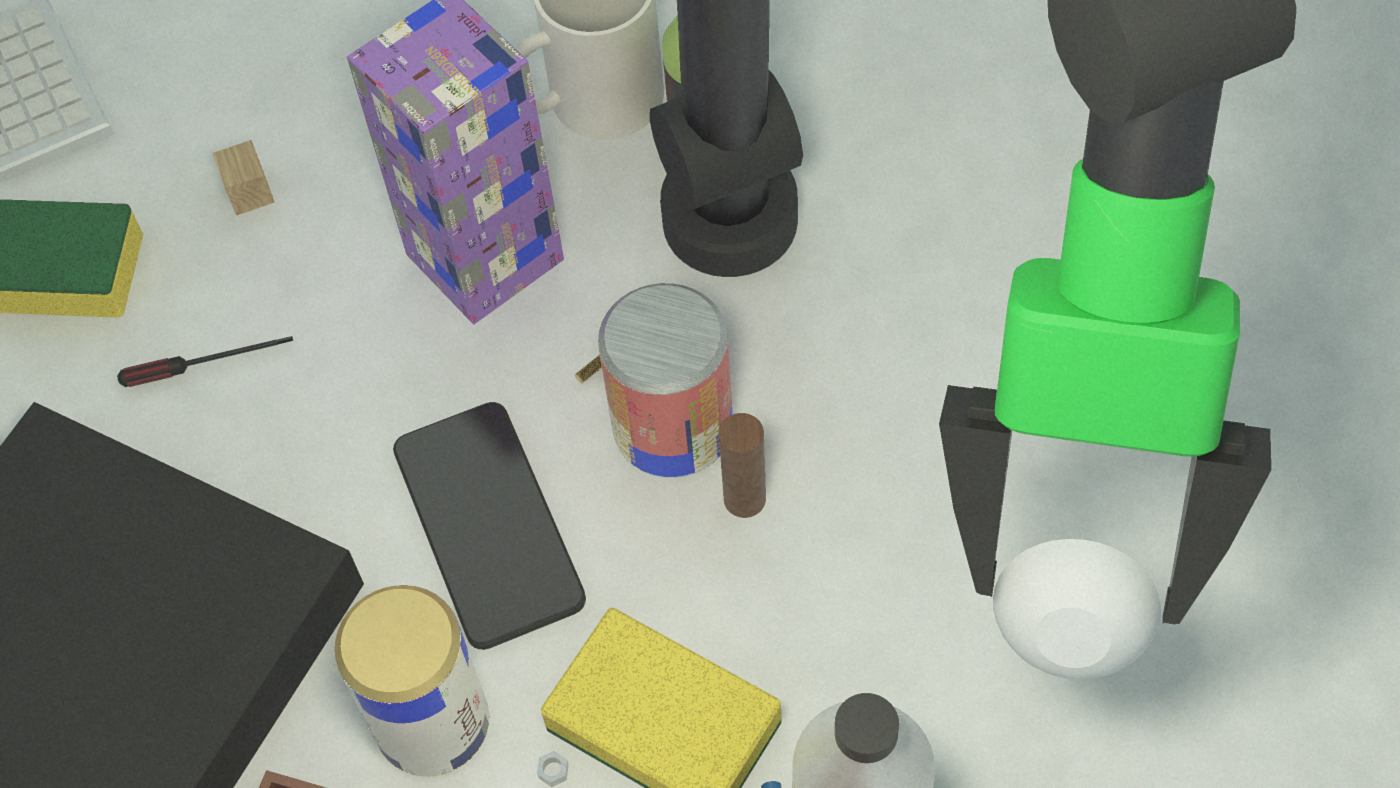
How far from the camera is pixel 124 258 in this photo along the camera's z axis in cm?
131.5

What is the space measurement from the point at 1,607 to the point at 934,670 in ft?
1.748

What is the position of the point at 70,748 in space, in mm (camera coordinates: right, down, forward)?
(-345, 194, 1124)

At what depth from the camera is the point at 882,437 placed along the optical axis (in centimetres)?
125.2

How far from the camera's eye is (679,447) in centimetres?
120.8

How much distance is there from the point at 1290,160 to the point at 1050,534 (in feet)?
1.053

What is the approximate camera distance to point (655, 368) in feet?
3.791

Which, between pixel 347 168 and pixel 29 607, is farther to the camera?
pixel 347 168

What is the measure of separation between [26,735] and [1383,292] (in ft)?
2.797

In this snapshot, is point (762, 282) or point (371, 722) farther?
point (762, 282)

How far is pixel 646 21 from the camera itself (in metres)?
1.297

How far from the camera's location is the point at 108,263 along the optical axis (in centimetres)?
129.9

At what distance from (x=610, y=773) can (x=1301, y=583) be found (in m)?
0.415

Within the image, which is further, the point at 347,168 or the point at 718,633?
the point at 347,168

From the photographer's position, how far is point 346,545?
1232 millimetres

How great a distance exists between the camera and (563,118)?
4.507 feet

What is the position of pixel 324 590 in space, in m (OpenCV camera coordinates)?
(-0.213, 0.112, 1.167)
